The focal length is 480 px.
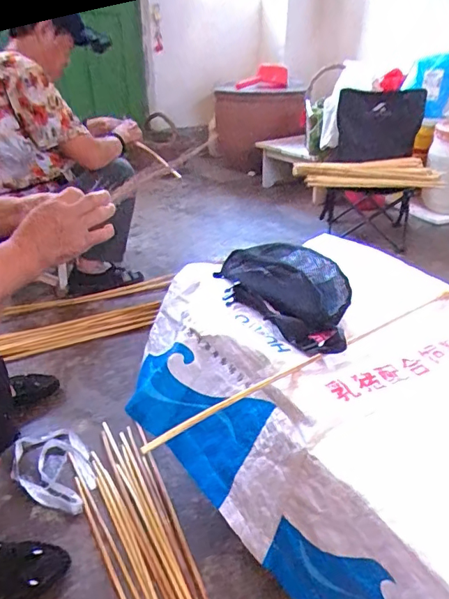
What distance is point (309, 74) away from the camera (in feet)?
6.638

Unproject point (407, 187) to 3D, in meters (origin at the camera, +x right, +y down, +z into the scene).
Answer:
(0.594, -0.363, 1.551)

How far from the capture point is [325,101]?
166.8 cm

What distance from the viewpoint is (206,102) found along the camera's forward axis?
7.708 feet

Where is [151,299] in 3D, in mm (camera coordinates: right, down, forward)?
(-224, 1, 1471)

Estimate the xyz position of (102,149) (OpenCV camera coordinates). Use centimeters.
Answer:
(-36.4, -44.7, 142.9)

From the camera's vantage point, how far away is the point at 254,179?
2184 millimetres

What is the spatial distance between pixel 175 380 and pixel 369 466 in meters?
0.372

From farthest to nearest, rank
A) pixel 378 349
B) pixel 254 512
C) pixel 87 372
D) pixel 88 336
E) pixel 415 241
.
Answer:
1. pixel 415 241
2. pixel 88 336
3. pixel 87 372
4. pixel 378 349
5. pixel 254 512

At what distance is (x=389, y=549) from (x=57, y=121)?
1225mm

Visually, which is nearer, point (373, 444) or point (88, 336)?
point (373, 444)

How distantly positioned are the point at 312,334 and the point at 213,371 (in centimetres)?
17.2

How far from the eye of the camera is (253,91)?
201.7cm

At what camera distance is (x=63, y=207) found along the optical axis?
0.642 metres

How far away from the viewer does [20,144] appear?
133.7 cm

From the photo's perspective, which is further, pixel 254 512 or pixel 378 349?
pixel 378 349

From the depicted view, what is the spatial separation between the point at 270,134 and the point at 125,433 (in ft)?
5.535

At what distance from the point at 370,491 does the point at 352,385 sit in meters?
0.163

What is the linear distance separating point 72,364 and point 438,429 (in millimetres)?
881

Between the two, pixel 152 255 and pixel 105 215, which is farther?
pixel 152 255

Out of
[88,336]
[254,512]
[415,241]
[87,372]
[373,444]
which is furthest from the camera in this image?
[415,241]

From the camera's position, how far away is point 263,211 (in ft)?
6.313

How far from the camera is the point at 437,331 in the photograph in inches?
29.89
